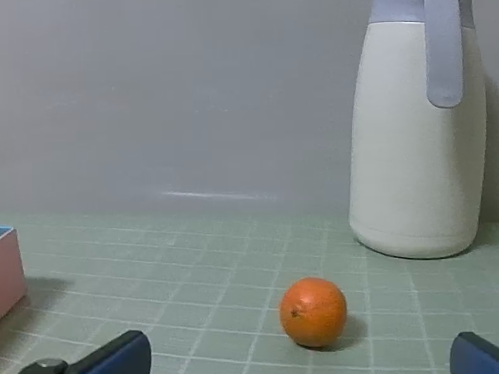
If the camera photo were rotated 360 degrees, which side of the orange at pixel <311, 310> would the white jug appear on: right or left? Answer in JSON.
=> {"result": "right"}
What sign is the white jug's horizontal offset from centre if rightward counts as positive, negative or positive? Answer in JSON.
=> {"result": "positive"}
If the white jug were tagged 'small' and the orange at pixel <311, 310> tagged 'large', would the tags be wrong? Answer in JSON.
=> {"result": "yes"}
